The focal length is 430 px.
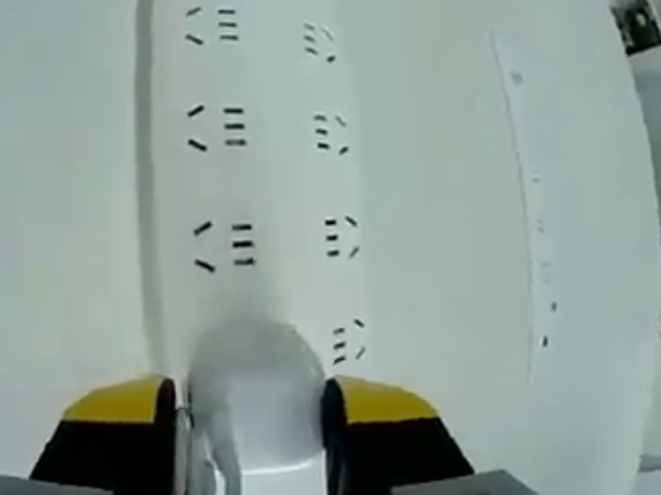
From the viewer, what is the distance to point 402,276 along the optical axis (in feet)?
0.81

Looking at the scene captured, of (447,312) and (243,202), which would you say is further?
(447,312)

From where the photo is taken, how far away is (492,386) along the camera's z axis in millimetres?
300

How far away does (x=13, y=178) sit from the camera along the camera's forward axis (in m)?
0.14

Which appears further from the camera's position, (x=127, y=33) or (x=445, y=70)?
(x=445, y=70)

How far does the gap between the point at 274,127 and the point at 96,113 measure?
0.249 feet

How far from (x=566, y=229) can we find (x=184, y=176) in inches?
14.41

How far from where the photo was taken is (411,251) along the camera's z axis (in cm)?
25.0

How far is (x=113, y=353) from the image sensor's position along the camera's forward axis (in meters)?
0.16

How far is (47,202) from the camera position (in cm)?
14.3

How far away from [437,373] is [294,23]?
0.22 m

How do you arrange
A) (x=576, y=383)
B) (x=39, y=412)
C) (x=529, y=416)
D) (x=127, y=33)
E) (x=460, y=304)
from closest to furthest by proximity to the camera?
(x=39, y=412) < (x=127, y=33) < (x=460, y=304) < (x=529, y=416) < (x=576, y=383)

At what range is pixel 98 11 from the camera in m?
0.15

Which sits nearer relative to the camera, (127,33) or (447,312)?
(127,33)

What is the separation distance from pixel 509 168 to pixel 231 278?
254 millimetres

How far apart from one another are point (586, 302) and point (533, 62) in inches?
10.01

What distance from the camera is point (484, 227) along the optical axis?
29.4 cm

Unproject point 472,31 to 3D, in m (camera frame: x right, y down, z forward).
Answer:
(0.124, -0.171, 0.312)

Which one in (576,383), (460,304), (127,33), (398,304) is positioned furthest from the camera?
(576,383)

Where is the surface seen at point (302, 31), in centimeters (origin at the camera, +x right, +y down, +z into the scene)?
(-1.0, -9.7, 17.8)

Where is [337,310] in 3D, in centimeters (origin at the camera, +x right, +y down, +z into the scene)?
(0.3, 2.6, 17.8)

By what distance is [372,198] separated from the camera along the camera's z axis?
9.24 inches

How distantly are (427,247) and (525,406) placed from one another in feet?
0.63
